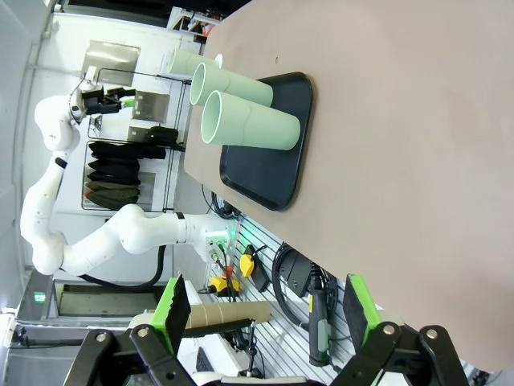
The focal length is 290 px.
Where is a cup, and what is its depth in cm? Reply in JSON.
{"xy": [234, 121], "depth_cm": 43.2}
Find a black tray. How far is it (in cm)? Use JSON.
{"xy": [263, 174], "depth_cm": 61.1}
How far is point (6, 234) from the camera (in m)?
2.81
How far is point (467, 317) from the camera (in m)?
0.24
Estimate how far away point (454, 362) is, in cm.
6.9
